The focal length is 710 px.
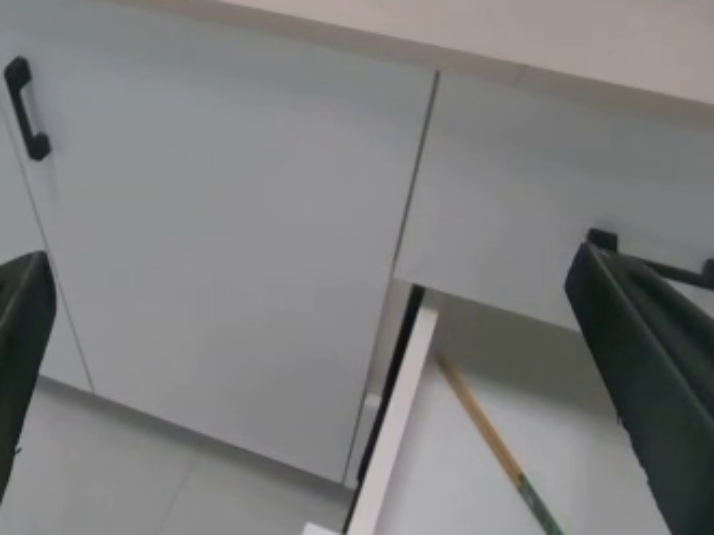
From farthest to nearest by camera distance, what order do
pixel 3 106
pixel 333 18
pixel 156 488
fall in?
pixel 156 488
pixel 3 106
pixel 333 18

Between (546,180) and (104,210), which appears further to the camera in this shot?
(104,210)

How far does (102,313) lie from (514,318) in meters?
0.480

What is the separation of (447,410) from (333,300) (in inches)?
7.86

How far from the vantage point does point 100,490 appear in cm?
98.5

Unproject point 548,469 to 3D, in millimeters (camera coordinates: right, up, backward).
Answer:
(191, -206, -730)

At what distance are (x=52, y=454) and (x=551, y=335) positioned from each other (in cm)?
73.6

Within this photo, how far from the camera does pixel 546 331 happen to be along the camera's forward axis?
84.3 cm

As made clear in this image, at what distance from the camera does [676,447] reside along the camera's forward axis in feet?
0.331

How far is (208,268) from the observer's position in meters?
0.666

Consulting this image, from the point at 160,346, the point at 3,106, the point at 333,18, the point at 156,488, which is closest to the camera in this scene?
the point at 333,18

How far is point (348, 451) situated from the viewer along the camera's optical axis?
84.1cm

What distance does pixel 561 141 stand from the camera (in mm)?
474

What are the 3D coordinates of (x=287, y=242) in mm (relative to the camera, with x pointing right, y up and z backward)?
(-63, 21, -614)

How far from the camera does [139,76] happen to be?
0.529 metres

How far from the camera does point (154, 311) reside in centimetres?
74.0

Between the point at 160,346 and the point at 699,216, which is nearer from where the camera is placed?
the point at 699,216

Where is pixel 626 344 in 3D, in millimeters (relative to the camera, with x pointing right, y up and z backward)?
(42, -12, -116)

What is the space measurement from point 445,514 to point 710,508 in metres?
0.623

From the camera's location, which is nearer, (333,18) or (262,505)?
(333,18)

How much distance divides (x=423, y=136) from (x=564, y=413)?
40.9 centimetres

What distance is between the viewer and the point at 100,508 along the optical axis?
0.970m

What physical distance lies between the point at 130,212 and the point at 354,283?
22.0 cm
